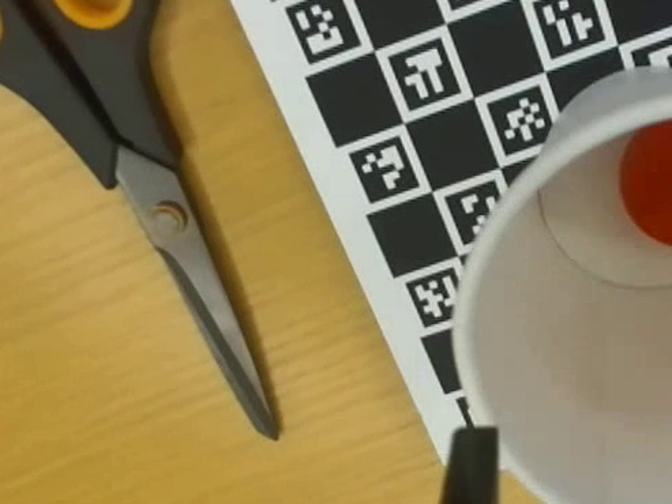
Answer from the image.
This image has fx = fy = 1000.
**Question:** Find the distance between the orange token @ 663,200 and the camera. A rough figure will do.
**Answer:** Roughly 10 in.

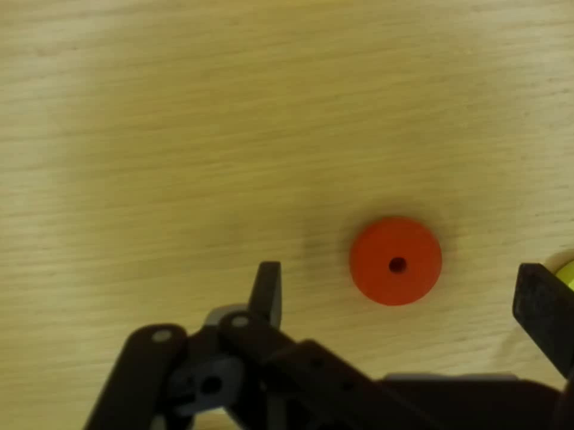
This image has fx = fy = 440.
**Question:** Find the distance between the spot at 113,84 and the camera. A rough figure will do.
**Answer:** Roughly 6 in.

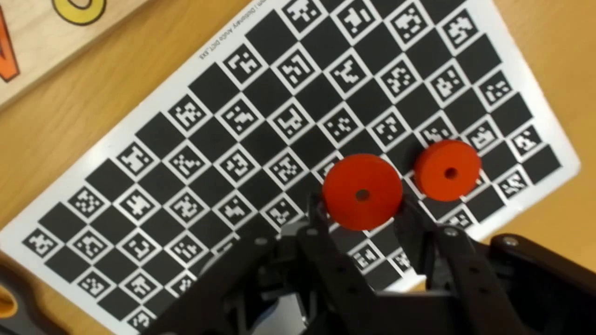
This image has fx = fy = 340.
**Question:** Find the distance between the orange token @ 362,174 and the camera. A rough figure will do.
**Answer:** Roughly 6 in.

